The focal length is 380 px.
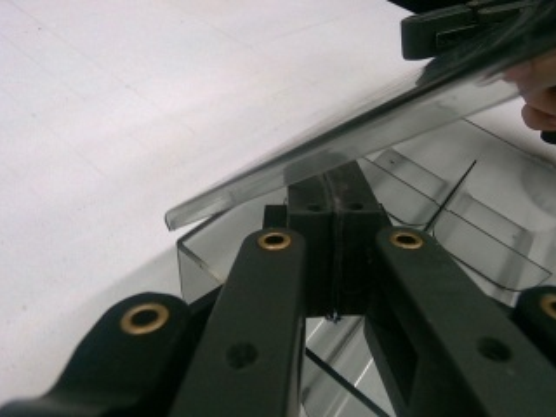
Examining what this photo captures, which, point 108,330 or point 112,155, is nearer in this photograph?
point 108,330

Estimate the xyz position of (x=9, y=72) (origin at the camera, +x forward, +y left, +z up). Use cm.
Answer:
(24.9, 17.1, 8.7)

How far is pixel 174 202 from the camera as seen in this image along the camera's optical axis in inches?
7.80

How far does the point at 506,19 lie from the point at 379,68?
15.7cm

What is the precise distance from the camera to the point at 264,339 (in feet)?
0.178

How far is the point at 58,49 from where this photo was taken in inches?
10.90

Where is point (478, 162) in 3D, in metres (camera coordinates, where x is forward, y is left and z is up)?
(0.248, -0.136, 0.031)

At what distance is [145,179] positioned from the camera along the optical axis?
0.676 ft

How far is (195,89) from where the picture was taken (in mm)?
274

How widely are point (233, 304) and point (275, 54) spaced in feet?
1.028

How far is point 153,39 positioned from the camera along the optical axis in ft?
1.030

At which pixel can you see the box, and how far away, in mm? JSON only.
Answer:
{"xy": [522, 226], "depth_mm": 234}

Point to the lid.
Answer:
[365,131]

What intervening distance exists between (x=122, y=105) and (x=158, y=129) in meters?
0.033

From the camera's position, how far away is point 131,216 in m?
0.187

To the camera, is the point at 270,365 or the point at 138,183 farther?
the point at 138,183

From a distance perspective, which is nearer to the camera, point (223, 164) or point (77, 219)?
point (77, 219)

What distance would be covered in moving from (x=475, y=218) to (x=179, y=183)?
7.11 inches

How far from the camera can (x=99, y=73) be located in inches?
10.45
